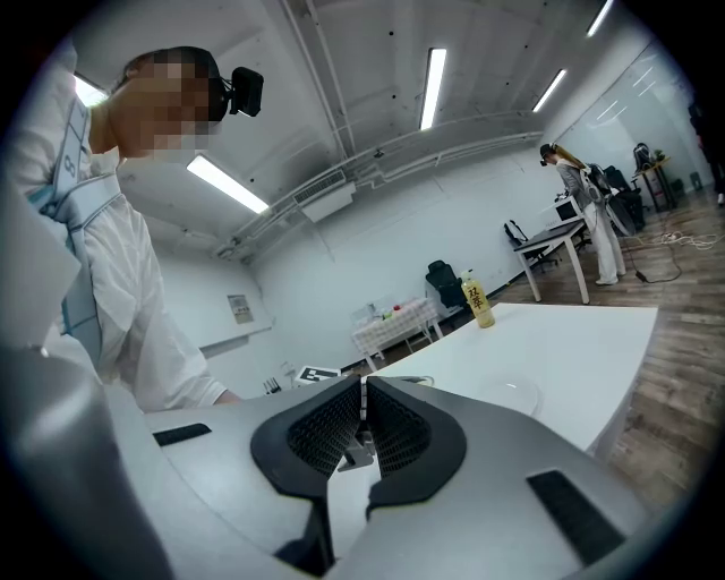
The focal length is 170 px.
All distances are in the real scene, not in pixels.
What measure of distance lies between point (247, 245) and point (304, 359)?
254.0 cm

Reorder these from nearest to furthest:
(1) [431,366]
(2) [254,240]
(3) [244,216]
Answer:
(1) [431,366] → (3) [244,216] → (2) [254,240]

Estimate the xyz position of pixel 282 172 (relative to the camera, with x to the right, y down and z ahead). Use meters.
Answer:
(-1.278, -1.865, 2.210)

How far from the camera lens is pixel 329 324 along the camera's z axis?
3155 mm

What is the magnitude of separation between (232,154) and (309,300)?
2.631 meters

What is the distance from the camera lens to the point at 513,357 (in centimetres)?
32.9

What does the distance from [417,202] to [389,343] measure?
2.732m

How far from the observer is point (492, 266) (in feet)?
9.349

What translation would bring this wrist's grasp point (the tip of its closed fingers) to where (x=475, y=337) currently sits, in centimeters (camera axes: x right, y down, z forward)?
(39.6, 10.5, 42.5)

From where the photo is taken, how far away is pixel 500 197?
279.8cm

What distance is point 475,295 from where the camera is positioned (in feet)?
1.718

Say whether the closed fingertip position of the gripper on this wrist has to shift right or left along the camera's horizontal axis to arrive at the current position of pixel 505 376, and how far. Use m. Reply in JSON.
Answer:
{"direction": "right", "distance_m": 0.319}

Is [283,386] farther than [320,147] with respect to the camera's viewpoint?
Yes

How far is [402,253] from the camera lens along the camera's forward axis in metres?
3.043

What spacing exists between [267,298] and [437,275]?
3.334 metres

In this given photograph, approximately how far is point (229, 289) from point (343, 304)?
2088 millimetres

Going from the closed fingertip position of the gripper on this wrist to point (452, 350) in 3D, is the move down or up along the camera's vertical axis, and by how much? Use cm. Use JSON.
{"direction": "down", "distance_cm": 15.1}

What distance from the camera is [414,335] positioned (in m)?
2.920

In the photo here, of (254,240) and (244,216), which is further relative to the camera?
(254,240)

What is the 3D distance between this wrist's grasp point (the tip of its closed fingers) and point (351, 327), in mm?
3076

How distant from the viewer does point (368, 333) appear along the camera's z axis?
1.950 m

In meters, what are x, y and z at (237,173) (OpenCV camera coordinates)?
(-1.756, -1.633, 1.762)

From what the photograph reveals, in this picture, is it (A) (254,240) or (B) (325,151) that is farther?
(A) (254,240)

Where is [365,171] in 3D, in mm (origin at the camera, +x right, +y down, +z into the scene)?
(14, -2060, 2577)

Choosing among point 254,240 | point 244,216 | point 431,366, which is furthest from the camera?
point 254,240

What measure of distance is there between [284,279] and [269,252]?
72.3cm

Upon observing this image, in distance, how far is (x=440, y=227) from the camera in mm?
2972
